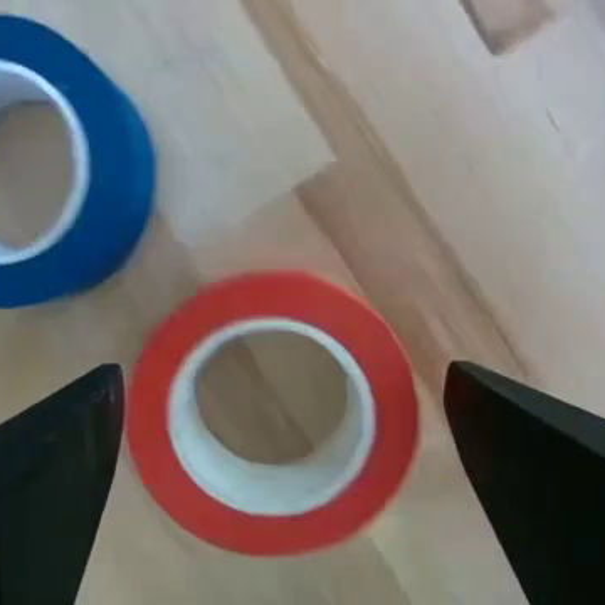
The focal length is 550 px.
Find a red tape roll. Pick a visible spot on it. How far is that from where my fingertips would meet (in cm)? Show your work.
Where the fingertips would meet: pixel (301, 394), depth ≈ 10.9 cm
Red tape roll: pixel (263, 510), depth ≈ 10.9 cm
Forward = object depth - fingertip depth = 10.9 - 10.9 = 0.0 cm
Right of the fingertips ≈ -0.7 cm
Down from the fingertips ≈ 2.3 cm
Distance = √(forward² + right² + down²) = √(0.0² + (-0.7)² + 2.3²) = 2.4 cm
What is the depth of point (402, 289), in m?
0.137
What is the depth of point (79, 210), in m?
0.114
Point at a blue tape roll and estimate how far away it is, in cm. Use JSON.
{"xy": [2, 41], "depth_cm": 11.1}
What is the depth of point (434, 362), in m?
0.138
